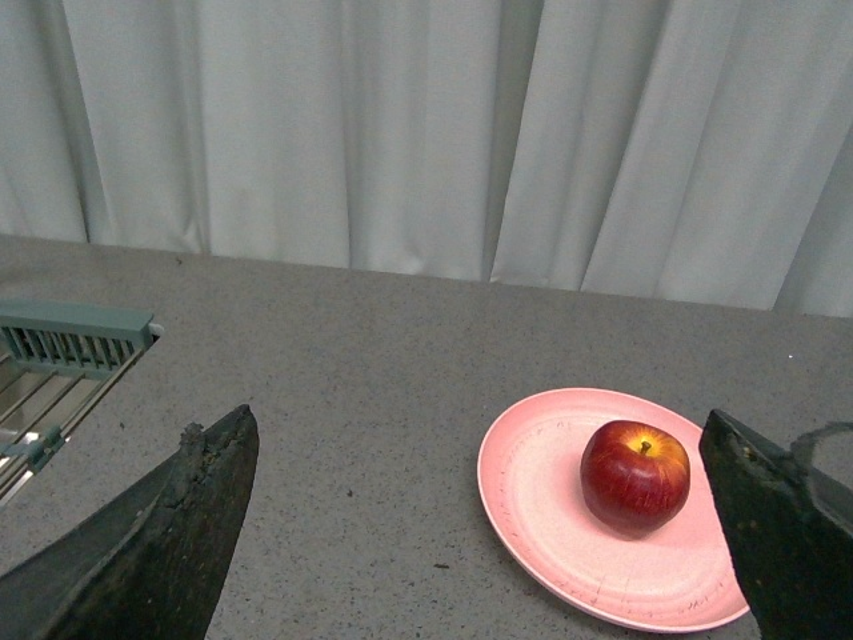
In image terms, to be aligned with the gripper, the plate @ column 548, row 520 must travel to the left.
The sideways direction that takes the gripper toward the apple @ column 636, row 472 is right.
